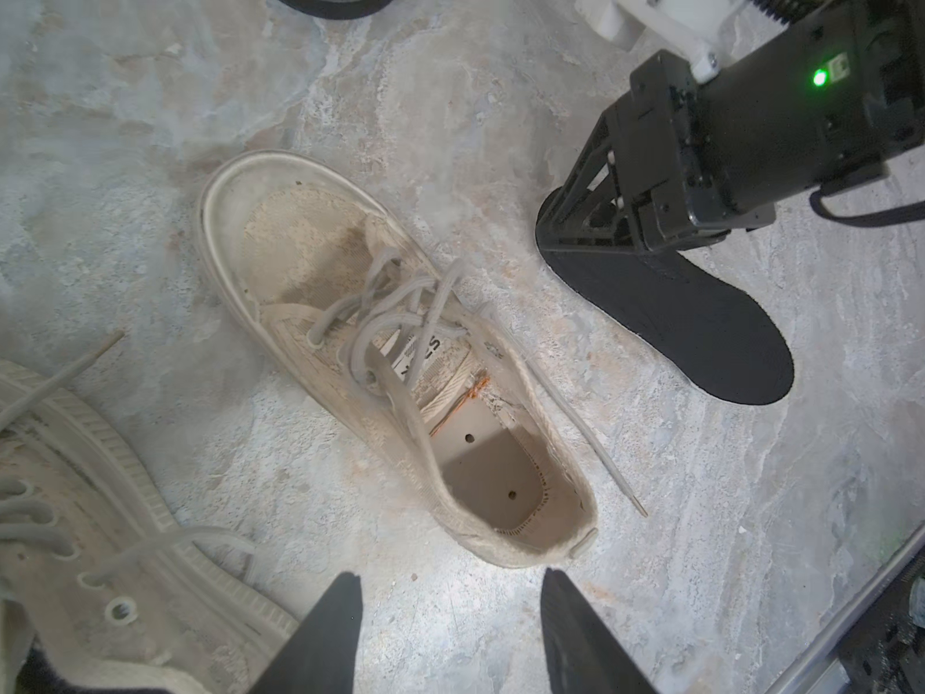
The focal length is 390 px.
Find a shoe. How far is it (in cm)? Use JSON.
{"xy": [330, 284], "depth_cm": 19.9}
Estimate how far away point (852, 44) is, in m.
0.13
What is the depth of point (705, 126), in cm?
16.7
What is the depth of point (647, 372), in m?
0.28
